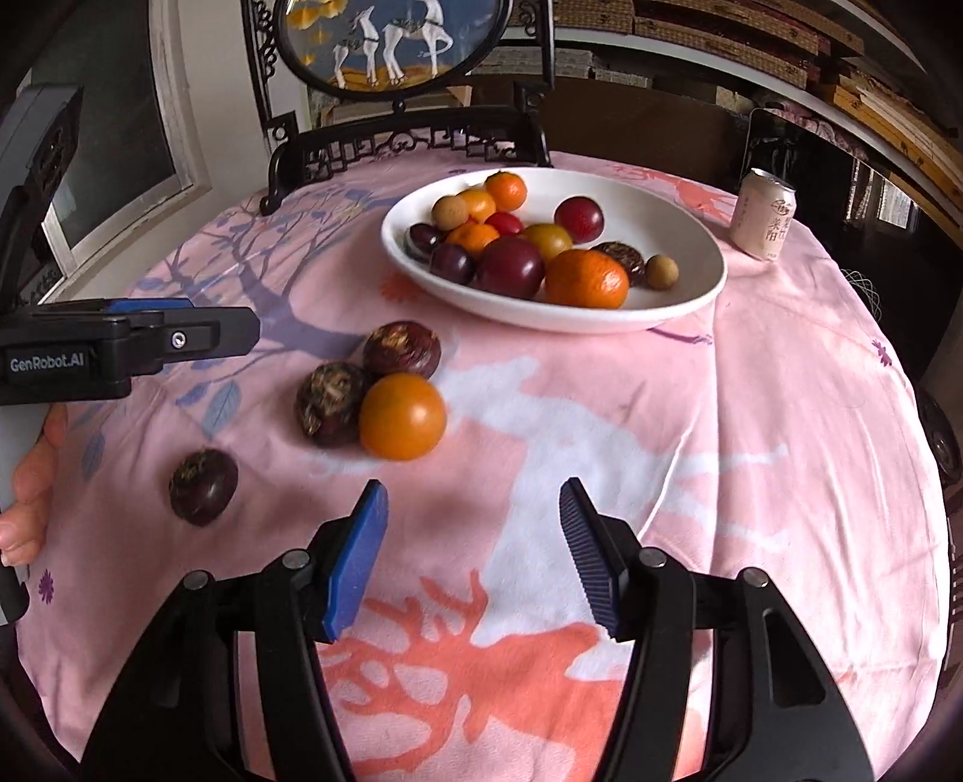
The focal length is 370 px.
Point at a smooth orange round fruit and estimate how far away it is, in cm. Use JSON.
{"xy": [402, 419], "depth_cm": 14.2}
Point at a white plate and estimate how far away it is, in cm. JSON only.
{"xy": [640, 218], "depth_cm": 28.7}
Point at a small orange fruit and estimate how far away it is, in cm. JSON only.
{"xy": [510, 191], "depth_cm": 28.7}
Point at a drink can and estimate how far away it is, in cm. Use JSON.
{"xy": [764, 213], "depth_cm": 24.8}
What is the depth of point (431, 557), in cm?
13.0
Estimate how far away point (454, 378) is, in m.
0.187
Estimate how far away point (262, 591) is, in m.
0.061
